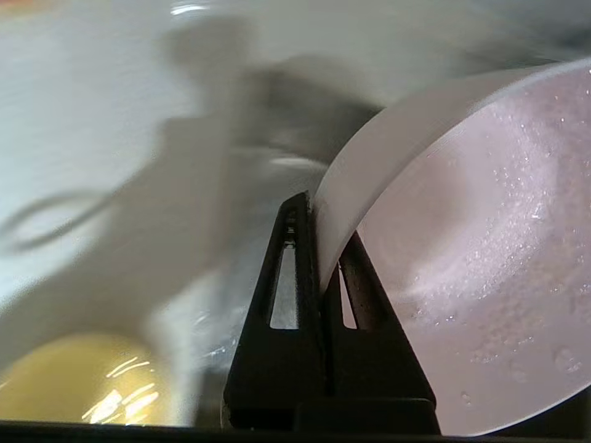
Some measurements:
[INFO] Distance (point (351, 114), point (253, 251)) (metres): 0.180
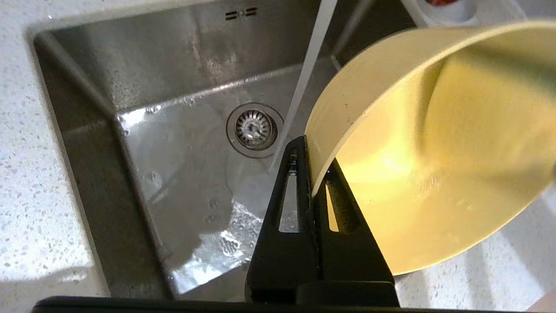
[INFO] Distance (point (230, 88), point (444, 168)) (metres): 0.468
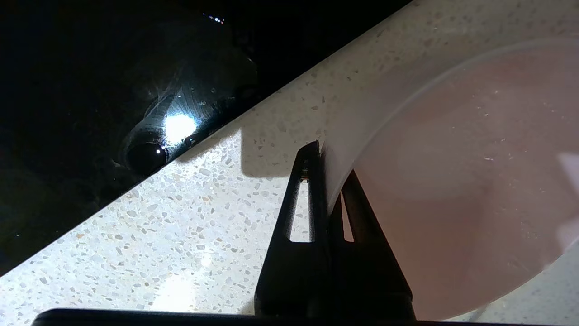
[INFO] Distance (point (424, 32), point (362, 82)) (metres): 0.038
